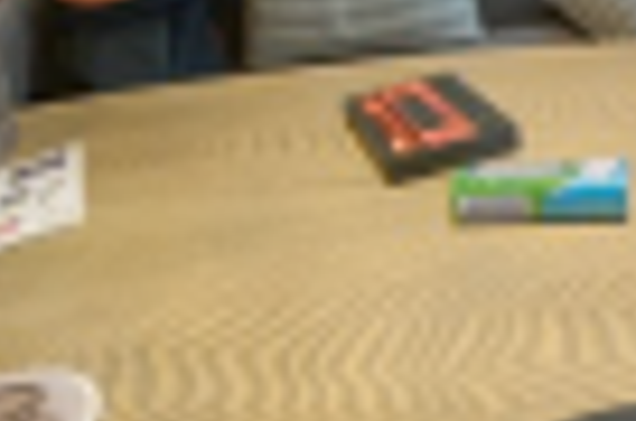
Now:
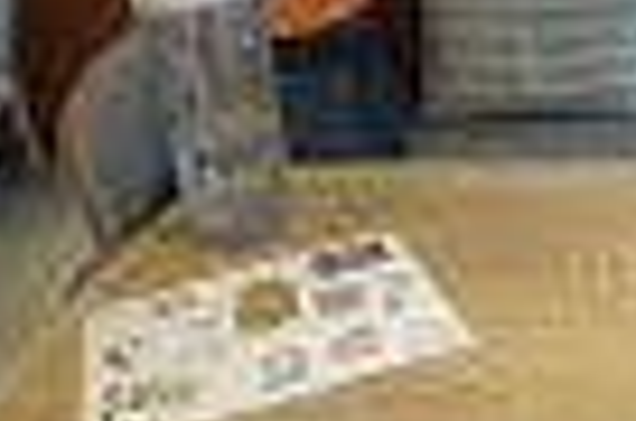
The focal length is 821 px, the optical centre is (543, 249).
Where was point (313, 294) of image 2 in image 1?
out of view
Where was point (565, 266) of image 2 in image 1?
[190, 153]
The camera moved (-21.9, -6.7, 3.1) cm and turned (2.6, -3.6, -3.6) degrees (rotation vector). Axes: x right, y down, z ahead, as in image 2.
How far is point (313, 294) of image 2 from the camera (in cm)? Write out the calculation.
In image 1: out of view, so can't triangulate
Estimated depth ~ 49.6 cm
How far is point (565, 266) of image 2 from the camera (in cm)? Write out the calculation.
In image 1: (190, 153)
Lens distortion: too large to triangulate
Estimated depth ~ 51.3 cm
